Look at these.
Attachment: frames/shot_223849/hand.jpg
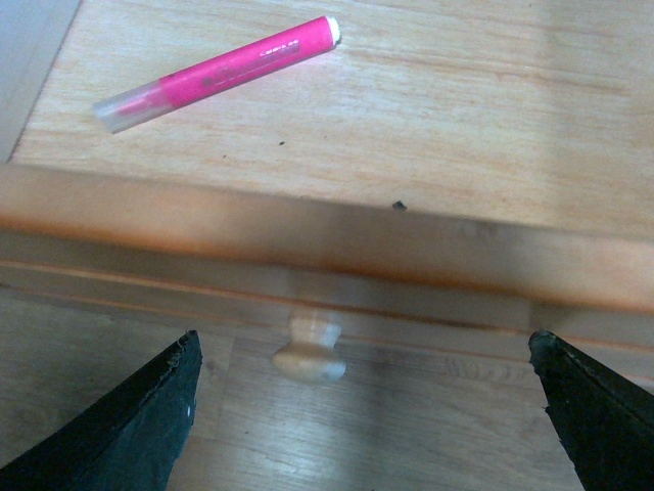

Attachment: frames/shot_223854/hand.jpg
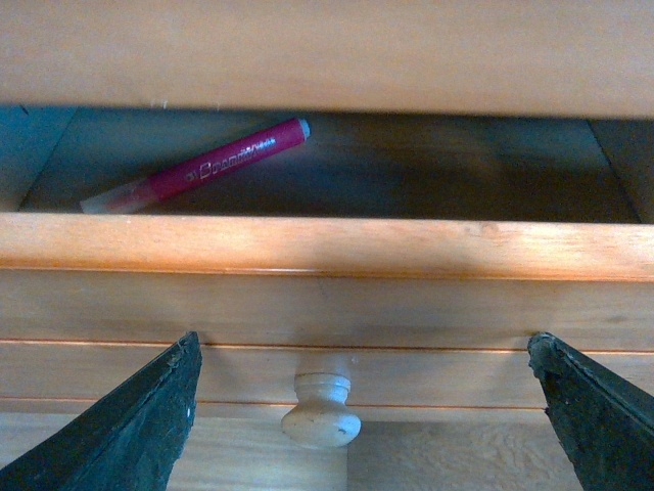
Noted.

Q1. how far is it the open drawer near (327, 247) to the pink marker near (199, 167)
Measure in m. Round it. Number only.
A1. 0.16

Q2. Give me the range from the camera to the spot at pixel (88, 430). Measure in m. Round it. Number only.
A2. 0.07

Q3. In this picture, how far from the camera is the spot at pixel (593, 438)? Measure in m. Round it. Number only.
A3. 0.08

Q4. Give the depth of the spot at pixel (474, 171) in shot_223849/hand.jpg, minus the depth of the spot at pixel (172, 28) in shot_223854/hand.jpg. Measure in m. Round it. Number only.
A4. 0.11

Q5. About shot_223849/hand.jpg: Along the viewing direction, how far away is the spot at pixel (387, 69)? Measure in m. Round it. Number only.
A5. 0.21

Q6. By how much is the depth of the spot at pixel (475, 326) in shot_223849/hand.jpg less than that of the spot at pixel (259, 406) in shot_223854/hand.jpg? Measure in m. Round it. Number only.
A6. 0.03

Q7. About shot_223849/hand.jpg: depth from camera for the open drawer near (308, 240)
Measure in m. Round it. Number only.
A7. 0.08

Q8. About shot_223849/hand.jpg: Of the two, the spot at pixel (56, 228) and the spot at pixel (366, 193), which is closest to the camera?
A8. spot at pixel (56, 228)

